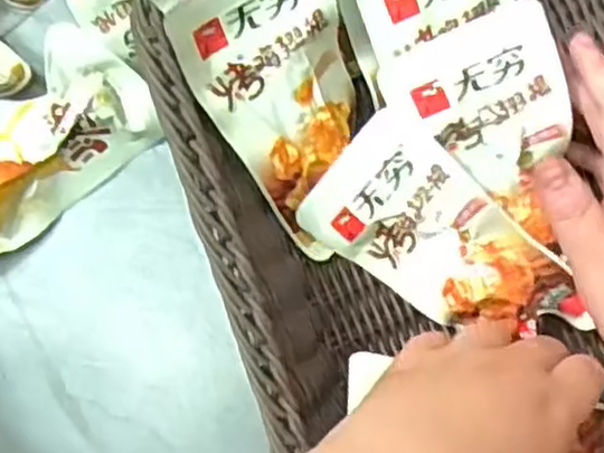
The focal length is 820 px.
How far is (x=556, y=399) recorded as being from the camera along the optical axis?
324 mm

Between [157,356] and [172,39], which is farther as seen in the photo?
[157,356]

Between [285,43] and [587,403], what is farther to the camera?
[285,43]

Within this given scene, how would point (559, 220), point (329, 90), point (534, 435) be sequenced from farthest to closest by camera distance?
point (329, 90) → point (559, 220) → point (534, 435)

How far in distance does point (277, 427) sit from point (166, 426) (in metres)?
0.100

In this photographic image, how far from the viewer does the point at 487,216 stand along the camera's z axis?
0.395m

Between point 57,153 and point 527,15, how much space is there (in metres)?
0.238

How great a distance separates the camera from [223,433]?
16.54 inches

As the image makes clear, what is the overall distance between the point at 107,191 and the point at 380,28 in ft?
0.554

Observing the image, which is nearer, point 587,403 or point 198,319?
point 587,403

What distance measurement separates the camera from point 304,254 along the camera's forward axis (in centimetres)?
41.8

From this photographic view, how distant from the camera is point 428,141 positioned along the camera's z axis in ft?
1.259

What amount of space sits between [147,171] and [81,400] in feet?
0.412

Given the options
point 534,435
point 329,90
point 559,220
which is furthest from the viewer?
point 329,90

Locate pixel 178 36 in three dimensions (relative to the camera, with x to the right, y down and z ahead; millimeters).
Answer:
(-55, -85, 365)

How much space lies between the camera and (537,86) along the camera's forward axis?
0.382 m

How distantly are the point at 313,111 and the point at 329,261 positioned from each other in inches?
3.07

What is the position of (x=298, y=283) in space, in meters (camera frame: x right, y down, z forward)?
(-0.002, 0.028, 0.410)

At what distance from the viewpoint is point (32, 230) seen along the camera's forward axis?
42.9 cm

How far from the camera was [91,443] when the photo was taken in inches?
16.45

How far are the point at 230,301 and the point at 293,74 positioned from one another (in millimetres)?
110

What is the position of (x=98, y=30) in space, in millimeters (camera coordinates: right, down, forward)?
(-106, -102, 425)

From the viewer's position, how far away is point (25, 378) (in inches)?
16.64
